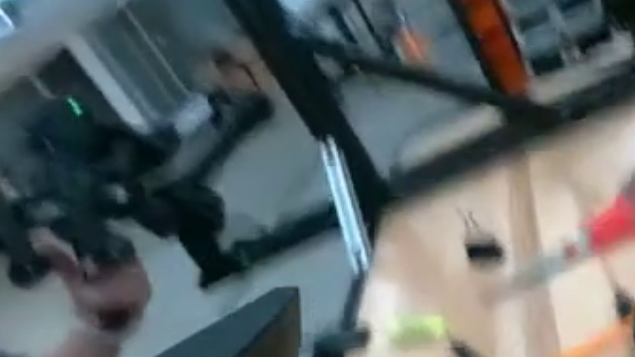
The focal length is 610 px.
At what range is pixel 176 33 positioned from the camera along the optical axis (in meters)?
4.90

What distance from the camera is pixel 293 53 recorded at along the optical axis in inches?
26.26

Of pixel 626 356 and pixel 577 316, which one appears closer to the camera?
pixel 626 356

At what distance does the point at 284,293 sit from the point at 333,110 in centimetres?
59.6

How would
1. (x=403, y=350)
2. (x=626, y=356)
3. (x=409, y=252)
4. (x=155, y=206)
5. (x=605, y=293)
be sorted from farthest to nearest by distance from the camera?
1. (x=155, y=206)
2. (x=409, y=252)
3. (x=403, y=350)
4. (x=605, y=293)
5. (x=626, y=356)

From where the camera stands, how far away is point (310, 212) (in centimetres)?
79.5

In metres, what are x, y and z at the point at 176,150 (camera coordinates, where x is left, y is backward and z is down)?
(0.178, -0.828, -0.036)

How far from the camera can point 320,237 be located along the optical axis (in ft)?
2.55

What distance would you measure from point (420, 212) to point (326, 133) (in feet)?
0.46

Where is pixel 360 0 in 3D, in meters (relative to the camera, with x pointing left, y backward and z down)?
(-0.344, -4.758, -1.366)

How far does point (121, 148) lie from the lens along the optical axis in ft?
2.56

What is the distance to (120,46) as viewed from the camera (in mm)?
4891

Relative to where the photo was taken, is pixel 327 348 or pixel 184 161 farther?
pixel 184 161

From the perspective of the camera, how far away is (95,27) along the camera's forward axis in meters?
4.81

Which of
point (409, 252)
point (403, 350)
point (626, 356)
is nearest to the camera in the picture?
point (626, 356)

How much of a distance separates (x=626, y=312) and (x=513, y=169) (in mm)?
287

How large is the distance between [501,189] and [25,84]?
16.010 ft

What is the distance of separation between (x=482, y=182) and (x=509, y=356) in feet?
0.91

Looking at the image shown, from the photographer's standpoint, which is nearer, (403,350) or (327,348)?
(403,350)

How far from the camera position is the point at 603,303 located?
15.17 inches

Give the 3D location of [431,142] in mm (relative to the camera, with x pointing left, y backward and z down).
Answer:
(-152, -793, -47)

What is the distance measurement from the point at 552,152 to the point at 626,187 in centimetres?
15.0

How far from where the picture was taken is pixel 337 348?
52.3 centimetres
